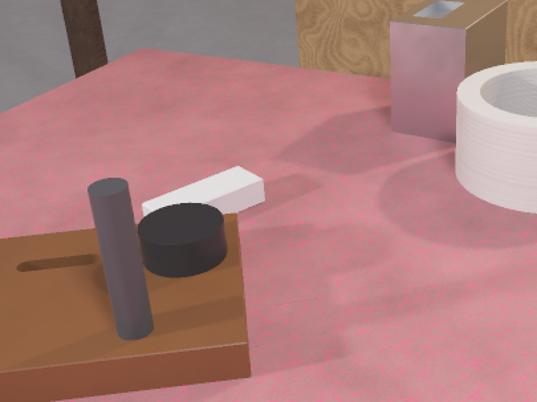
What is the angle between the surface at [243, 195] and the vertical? About 1 degree
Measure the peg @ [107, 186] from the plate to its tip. About 2.6 inches
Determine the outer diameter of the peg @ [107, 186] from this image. About 0.6 inches
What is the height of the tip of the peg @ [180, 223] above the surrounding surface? About 0.7 inches
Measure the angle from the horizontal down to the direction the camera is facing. About 28 degrees
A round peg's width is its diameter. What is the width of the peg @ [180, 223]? About 1.6 inches
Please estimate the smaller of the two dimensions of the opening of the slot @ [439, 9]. About 0.7 inches
